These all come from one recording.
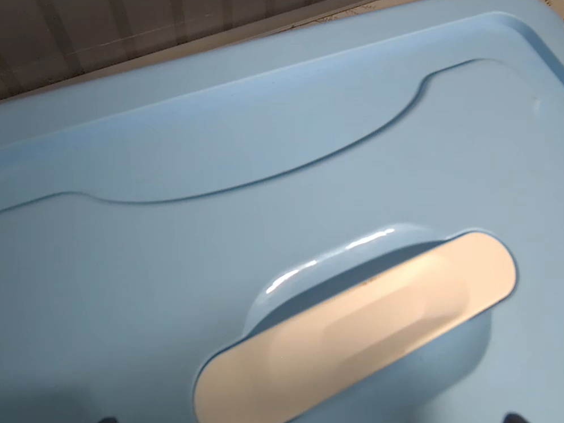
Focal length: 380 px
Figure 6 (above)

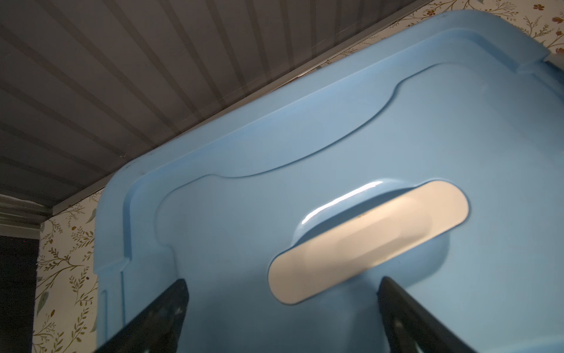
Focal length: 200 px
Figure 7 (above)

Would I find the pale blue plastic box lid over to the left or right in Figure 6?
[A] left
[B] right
[A] left
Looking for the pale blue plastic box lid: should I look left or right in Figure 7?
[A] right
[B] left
[A] right
